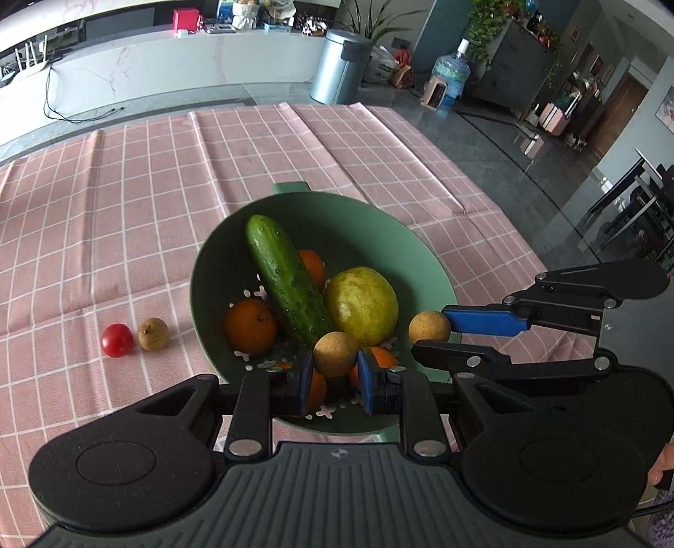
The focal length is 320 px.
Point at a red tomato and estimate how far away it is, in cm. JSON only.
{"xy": [116, 339], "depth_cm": 19.6}
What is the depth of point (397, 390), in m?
0.099
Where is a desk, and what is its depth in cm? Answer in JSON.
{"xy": [127, 190], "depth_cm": 30.4}
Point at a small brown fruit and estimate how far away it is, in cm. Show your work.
Position in the image: (335, 353)
Opposite edges: (328, 378), (341, 332)
Apparent span = sqrt((341 - 328)^2 + (378 - 332)^2) = 48 px
True span ≈ 2.3 cm
Distance from the camera = focal length * true span / apparent span = 320 * 2.3 / 48 = 15.3 cm
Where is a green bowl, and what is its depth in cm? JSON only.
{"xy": [426, 261], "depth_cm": 25.9}
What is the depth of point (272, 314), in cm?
23.9
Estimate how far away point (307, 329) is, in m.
0.220
